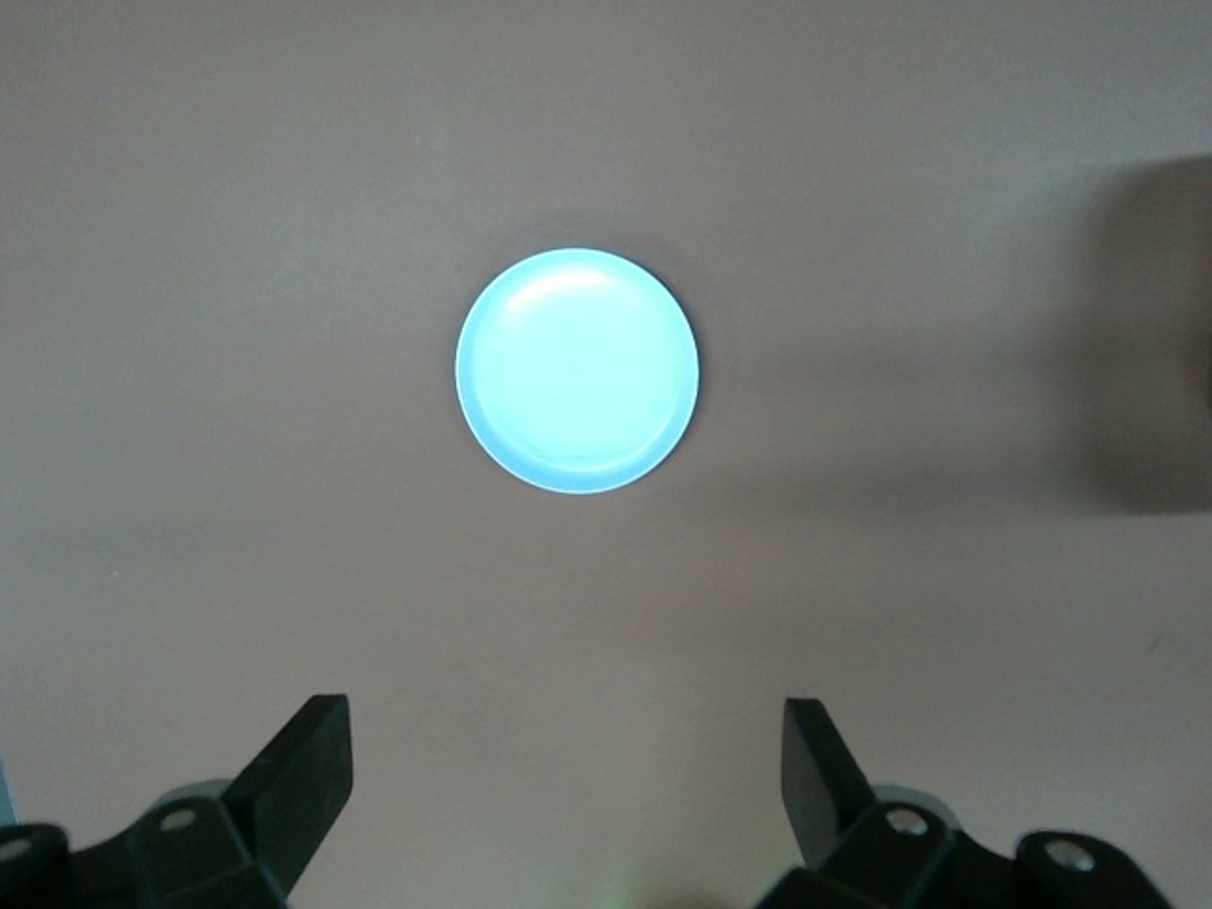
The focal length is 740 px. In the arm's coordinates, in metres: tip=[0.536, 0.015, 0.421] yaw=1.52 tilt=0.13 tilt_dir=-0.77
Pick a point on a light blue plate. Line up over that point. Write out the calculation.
Light blue plate: at (580, 370)
Spot straight below the gripper: (644, 442)
Offset right in the image ≈ -0.049 m
Offset up in the image ≈ 0.057 m
Image right, in the arm's axes = (cos(yaw), sin(yaw)) = (cos(1.52), sin(1.52)) = (0.051, 0.999)
Image up, in the arm's axes = (-sin(yaw), cos(yaw)) = (-0.999, 0.051)
Move = offset right × image right + offset up × image up = -0.049 × (0.051, 0.999) + 0.057 × (-0.999, 0.051) = (-0.059, -0.046) m
New position = tip + move = (0.536, 0.015) + (-0.059, -0.046) = (0.477, -0.031) m
Distance to move = √((-0.059)² + (-0.046)²) = 0.075 m
Lined up to begin with (within 0.02 m)? 0.075 ≥ 0.02, so no
